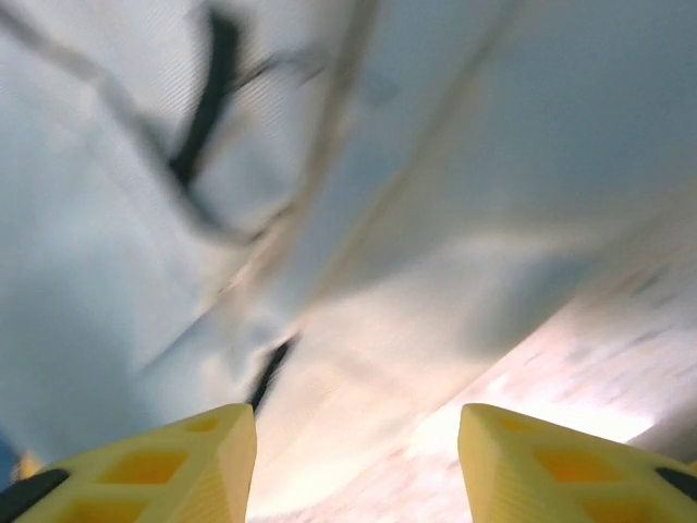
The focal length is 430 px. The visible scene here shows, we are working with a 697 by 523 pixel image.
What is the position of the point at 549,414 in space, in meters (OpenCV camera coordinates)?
(0.056, 0.042, 0.118)

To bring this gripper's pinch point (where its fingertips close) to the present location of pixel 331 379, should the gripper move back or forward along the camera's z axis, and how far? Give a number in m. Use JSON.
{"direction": "forward", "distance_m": 0.038}

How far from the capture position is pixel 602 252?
98 millimetres

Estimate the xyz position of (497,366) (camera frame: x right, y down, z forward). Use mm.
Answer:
(42, 29, 122)

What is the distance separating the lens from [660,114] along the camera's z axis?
81 millimetres

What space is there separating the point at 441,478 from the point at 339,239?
0.09 m

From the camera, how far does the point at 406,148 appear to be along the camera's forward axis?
10.1cm

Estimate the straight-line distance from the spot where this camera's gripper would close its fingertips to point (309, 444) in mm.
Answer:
59

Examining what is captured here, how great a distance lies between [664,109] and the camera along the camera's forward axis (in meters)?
0.08

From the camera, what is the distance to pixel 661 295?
96 millimetres

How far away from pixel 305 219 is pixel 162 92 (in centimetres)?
5.9

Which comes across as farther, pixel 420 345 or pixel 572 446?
pixel 420 345

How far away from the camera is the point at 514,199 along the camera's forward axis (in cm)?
9.8

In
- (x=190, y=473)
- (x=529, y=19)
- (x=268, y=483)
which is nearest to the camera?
(x=190, y=473)

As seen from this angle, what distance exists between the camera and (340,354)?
0.13 metres

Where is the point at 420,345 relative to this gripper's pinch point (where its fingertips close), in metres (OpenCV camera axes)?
(0.018, -0.012, 0.026)

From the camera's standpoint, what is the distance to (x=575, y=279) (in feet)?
0.34

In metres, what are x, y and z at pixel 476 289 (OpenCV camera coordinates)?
(0.032, 0.006, 0.108)

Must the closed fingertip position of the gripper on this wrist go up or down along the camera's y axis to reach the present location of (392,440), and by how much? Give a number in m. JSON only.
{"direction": "down", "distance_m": 0.023}

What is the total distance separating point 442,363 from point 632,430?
0.165ft

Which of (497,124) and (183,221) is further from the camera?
(183,221)

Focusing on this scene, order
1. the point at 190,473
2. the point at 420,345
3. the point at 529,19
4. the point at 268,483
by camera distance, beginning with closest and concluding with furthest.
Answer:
the point at 190,473
the point at 529,19
the point at 420,345
the point at 268,483

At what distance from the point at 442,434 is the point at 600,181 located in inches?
3.54

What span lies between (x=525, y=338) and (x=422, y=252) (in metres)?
0.04

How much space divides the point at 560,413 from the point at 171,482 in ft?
0.33

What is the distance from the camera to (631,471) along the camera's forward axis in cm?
6.2

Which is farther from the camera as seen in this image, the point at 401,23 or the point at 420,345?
the point at 420,345
